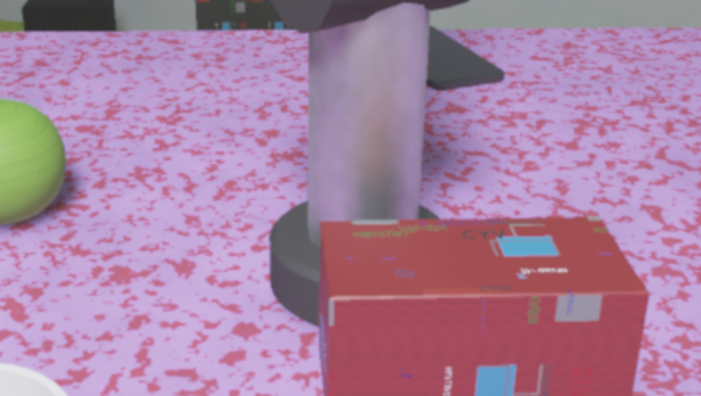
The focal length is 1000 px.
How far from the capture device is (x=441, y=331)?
0.43 m

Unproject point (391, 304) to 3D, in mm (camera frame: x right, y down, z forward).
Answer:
(17, 45, 427)

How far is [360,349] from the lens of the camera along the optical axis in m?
0.44

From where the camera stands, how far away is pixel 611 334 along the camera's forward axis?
44.4 centimetres

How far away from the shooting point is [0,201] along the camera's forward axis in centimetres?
58.2

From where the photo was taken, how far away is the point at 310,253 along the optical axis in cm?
53.1

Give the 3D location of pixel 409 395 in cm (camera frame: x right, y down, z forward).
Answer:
(2.6, 8.7, 45.0)

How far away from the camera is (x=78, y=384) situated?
0.48m

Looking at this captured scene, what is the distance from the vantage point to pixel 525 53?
0.92m

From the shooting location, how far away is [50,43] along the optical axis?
926mm

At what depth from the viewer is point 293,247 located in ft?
1.76
